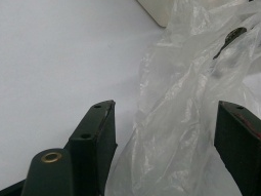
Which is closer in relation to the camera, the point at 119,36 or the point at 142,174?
the point at 142,174

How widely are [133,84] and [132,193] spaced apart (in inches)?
2.80

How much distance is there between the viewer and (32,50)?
16.1 cm

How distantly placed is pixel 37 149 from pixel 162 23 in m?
0.123

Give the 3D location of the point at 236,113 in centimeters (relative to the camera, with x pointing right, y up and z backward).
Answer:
(4.0, -0.6, -8.0)

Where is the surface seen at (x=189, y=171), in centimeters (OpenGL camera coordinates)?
(2.5, -3.1, -9.0)

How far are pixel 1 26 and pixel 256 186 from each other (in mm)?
197

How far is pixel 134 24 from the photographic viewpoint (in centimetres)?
17.9

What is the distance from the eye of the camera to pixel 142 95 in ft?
0.395

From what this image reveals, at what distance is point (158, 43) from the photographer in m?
0.160

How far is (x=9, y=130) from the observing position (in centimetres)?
12.3

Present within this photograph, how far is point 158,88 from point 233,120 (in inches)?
1.96

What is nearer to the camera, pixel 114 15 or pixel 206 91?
pixel 206 91

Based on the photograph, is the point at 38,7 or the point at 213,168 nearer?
the point at 213,168

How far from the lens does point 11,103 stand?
13.4cm

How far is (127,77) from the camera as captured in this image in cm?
14.5

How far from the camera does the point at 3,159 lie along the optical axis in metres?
0.113
